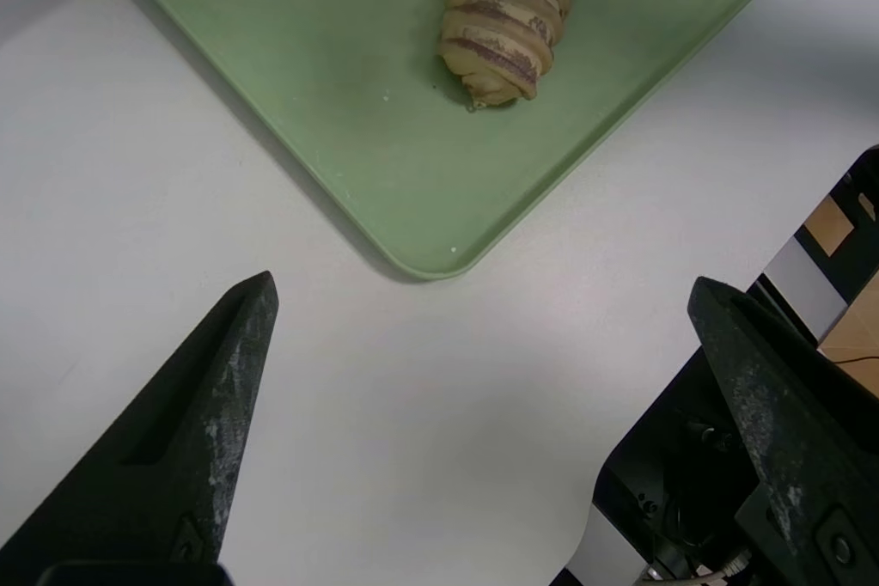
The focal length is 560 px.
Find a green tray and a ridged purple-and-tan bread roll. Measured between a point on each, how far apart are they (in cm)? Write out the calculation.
Green tray: pixel (433, 170), depth: about 30.6 cm
Ridged purple-and-tan bread roll: pixel (498, 33), depth: about 27.9 cm
Difference across the image: about 7.1 cm
Depth difference = 30.6 - 27.9 = 2.7 cm
Total distance = sqrt(difference across the image^2 + depth difference^2) = sqrt(7.1^2 + 2.7^2) = 7.6 cm
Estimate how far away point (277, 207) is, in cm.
28.5
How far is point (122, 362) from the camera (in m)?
0.261
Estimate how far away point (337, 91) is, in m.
0.294
